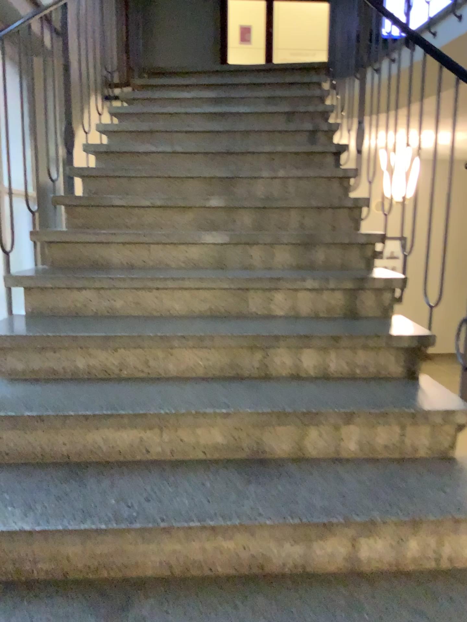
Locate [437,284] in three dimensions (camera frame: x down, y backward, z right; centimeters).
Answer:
(-7, -187, 75)

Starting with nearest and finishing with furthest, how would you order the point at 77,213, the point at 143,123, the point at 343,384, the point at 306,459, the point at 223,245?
the point at 306,459 < the point at 343,384 < the point at 223,245 < the point at 77,213 < the point at 143,123

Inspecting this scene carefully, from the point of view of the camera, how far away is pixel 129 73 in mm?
4426

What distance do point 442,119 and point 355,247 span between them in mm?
713

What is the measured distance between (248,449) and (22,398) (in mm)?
723

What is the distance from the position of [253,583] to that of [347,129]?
2.58m

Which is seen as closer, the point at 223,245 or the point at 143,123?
the point at 223,245

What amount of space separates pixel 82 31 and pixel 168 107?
81 cm

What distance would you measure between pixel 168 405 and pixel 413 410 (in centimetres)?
74

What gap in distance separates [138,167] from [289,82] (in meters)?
1.97

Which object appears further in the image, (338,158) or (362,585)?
(338,158)

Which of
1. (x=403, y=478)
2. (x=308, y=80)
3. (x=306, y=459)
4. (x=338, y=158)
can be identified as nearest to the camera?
(x=403, y=478)

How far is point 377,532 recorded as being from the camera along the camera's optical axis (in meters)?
1.29

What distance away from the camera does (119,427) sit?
1.53 metres

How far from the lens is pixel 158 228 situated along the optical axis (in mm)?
2516

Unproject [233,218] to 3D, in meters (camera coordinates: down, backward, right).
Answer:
(-0.44, -2.62, 0.01)

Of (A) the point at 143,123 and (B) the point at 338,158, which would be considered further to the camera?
(A) the point at 143,123

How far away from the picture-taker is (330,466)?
154cm

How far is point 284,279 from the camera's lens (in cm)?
213

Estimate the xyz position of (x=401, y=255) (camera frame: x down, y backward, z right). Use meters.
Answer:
(-0.20, -2.13, 0.70)

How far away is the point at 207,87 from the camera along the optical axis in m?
4.20

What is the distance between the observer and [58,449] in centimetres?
154

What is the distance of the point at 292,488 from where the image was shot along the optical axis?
1397 millimetres
